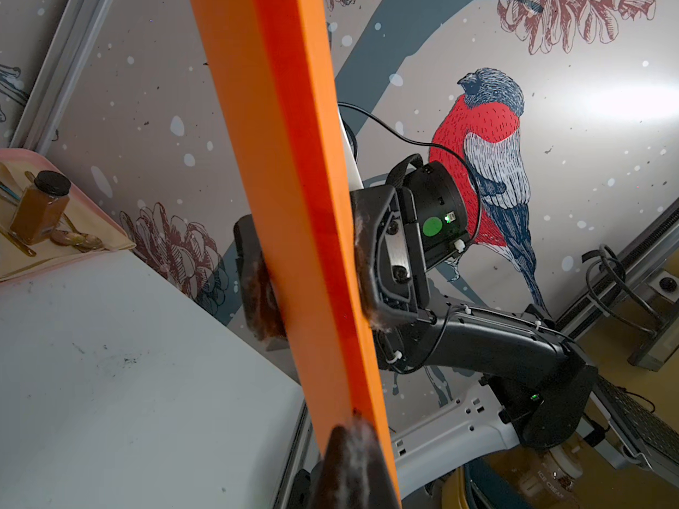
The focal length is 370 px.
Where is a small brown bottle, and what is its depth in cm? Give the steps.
Pixel: (43, 203)
Endpoints: (26, 243), (56, 172)
Size in pixels = sqrt((56 - 26)**2 + (243 - 172)**2) = 77 px
True size ~ 11.6 cm
Depth = focal length * true size / size in pixels = 370 * 11.6 / 77 = 55.7 cm
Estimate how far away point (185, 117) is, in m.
0.70
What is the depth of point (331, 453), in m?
0.08
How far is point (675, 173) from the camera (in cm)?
62.1
